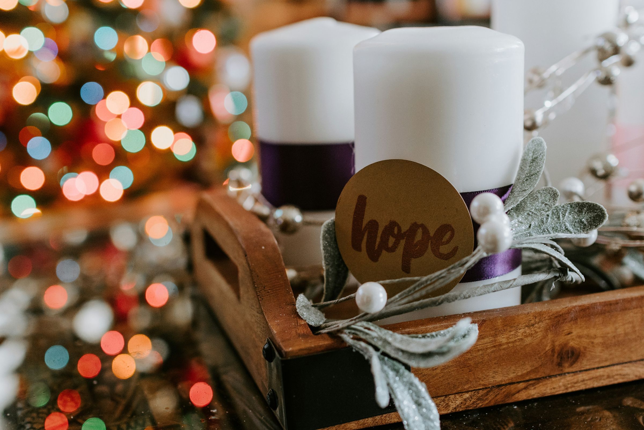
Query: Depth estimate for the point at (461,145), please. [cm]
Result: 38.5
Query: What is the distance between the camera and the purple ribbon on candle at (494,260), in cm?
Result: 39.5
Query: Can you tell if the second white pillar candle at (443,114) is more than 23 centimeters away from the camera? (yes/no)
Result: yes
Query: Length of the straight line joining the frosted green leaf at (332,263) and the purple ribbon on candle at (494,260), in cm?
Result: 7.6
Query: Looking at this photo, what's the depth of the round kraft paper tag, in cm?
Result: 39.3
Query: How far is the point at (383,253) from me, looking through this camera, in cm?
Result: 39.8
